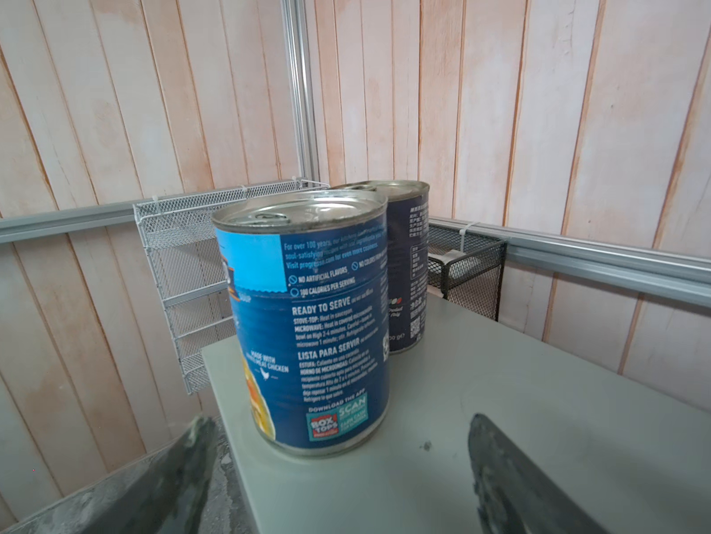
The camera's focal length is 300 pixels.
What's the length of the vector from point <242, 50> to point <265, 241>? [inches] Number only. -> 23.5
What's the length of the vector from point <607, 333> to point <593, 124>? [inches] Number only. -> 8.0
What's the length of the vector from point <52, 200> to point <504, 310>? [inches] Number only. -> 27.2
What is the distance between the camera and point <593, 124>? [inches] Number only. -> 12.0
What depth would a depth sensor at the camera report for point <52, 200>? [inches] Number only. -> 17.1
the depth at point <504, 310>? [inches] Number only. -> 16.7
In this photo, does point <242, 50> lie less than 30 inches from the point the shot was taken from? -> Yes
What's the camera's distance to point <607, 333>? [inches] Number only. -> 13.4
